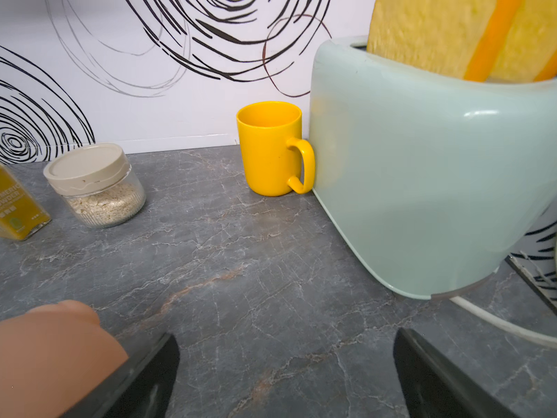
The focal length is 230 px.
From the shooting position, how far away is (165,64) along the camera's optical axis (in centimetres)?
40.2

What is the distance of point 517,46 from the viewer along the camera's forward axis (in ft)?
0.434

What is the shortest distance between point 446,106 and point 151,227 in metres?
0.314

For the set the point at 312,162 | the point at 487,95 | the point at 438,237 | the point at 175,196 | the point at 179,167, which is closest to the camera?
the point at 487,95

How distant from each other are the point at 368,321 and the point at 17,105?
64.7 cm

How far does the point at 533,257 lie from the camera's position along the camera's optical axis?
0.267 metres

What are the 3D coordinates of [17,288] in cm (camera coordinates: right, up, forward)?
(-26.8, -7.6, 24.7)

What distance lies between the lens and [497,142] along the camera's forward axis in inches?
4.52

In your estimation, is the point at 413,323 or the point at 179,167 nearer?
the point at 413,323

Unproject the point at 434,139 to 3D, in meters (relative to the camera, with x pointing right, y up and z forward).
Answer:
(0.087, 0.036, 0.128)

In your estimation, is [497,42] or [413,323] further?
[413,323]

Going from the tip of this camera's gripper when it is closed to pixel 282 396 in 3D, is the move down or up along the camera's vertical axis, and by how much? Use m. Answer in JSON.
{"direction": "down", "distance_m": 0.075}

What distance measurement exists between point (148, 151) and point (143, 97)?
0.315 ft

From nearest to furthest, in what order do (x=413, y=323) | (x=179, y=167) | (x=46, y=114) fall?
(x=413, y=323), (x=179, y=167), (x=46, y=114)

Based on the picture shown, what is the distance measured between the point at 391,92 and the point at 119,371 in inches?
7.00

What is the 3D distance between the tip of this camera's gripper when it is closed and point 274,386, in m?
0.106

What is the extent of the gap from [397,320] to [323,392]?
8.3 centimetres

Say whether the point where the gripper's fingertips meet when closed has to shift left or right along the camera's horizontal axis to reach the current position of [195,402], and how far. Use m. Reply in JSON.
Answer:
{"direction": "left", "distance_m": 0.063}

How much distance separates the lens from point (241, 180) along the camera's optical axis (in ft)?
1.189

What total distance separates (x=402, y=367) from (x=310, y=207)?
0.225 meters

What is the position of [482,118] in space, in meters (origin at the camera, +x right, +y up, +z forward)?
(0.102, 0.042, 0.113)

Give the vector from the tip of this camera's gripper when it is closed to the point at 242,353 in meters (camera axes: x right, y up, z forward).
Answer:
(-0.032, -0.058, 0.095)

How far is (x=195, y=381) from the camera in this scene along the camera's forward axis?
0.585 ft

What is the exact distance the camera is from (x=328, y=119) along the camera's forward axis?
0.212m

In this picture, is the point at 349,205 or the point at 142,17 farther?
the point at 142,17

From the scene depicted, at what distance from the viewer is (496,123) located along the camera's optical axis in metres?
0.111

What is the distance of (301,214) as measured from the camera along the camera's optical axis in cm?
29.9
